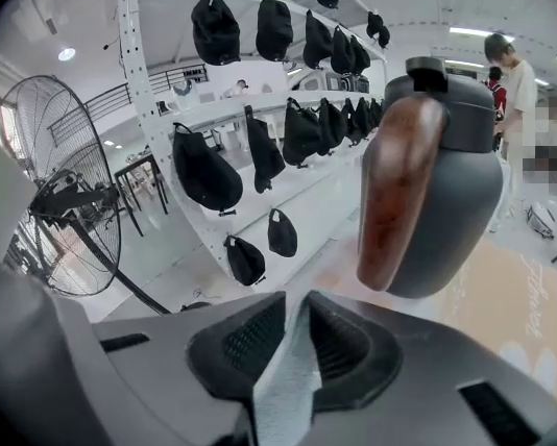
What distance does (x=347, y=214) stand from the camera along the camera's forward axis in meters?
1.308

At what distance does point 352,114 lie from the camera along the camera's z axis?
0.746 metres

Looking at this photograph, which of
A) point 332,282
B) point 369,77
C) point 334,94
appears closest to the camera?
point 332,282

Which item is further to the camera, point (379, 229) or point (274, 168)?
point (274, 168)

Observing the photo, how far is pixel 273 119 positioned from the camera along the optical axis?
20.09 inches

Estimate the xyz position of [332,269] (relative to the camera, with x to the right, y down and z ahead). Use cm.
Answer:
(7.6, 6.8, 21.3)

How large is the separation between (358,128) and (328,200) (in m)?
0.515

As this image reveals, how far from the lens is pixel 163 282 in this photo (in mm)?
1125

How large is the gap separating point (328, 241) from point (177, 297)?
4.006 ft

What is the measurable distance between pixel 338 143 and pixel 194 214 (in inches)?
27.29

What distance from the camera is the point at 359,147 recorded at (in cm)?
97.0

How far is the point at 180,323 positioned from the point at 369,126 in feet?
4.047

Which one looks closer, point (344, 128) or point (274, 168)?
point (274, 168)

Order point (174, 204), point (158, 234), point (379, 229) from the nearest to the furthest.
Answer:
point (379, 229), point (158, 234), point (174, 204)

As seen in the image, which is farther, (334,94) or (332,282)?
(334,94)

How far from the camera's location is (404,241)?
0.199 feet

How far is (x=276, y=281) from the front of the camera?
0.890 metres

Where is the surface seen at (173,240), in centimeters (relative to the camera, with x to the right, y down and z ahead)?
(-108.5, 18.5, 148.6)

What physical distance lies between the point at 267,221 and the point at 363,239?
24.46 inches

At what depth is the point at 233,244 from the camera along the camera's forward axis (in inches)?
21.54

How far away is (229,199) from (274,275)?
0.561m

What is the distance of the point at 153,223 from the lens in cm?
189.0

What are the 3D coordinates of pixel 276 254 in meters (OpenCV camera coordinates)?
(-0.009, 0.168, 0.820)
